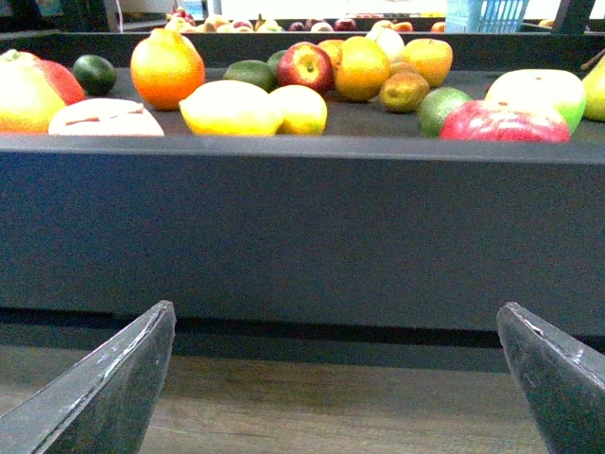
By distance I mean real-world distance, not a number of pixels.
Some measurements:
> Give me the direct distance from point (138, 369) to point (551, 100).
403 mm
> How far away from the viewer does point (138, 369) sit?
80 mm
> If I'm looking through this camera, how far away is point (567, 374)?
76 mm
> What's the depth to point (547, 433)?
83 mm
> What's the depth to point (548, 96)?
346 mm
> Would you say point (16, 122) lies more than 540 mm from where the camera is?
no
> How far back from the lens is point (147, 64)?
445 mm
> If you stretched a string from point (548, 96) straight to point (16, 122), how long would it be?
478 mm
